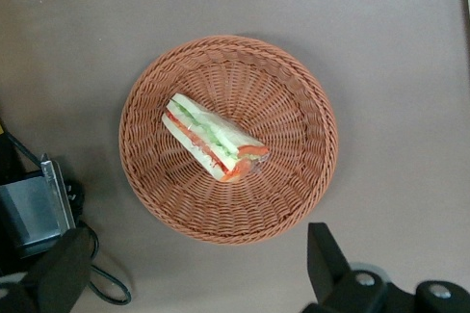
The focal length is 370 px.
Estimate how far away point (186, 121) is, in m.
0.487
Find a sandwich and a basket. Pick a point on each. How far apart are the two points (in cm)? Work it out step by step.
Sandwich: pixel (214, 138), depth ≈ 45.6 cm
Basket: pixel (277, 197), depth ≈ 55.3 cm
Offset in the image plane ≈ 12.9 cm
Depth offset = 55.3 − 45.6 = 9.7 cm
Straight-line distance = √(offset in the image plane² + depth offset²) = √(12.9² + 9.7²) = 16.1 cm
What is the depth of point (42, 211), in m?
0.512
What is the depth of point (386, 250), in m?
0.591
